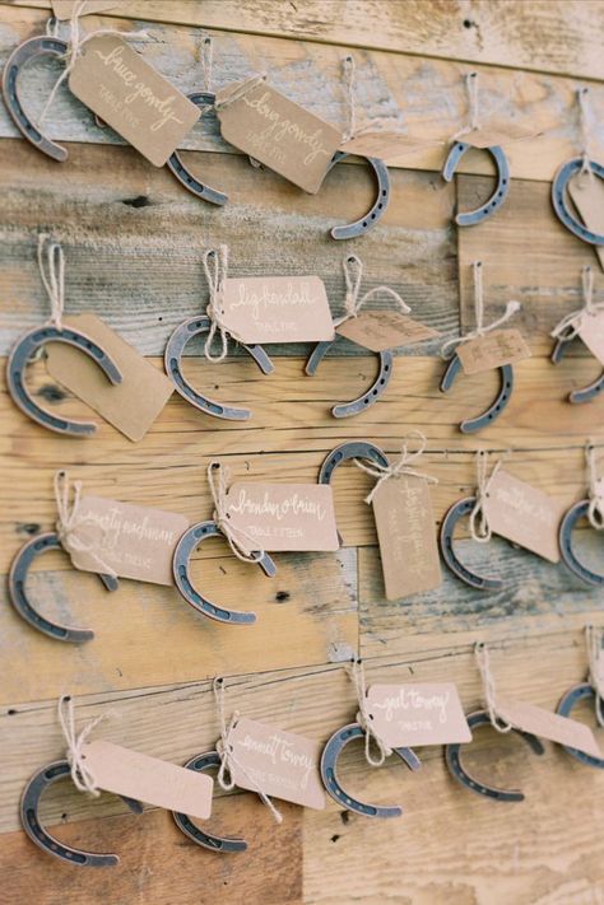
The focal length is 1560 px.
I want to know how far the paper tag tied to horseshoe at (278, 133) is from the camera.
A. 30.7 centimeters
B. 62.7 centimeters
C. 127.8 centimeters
C. 127.8 centimeters
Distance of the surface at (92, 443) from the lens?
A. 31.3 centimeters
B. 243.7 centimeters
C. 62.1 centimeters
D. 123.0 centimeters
D. 123.0 centimeters
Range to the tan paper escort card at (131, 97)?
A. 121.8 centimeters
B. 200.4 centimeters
A. 121.8 centimeters
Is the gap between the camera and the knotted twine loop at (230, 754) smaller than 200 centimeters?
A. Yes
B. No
A. Yes
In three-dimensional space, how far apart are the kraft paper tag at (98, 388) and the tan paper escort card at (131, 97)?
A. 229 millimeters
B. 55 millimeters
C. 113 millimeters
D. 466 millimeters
A. 229 millimeters
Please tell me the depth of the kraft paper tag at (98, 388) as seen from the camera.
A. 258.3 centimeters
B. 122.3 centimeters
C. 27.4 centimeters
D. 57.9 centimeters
B. 122.3 centimeters
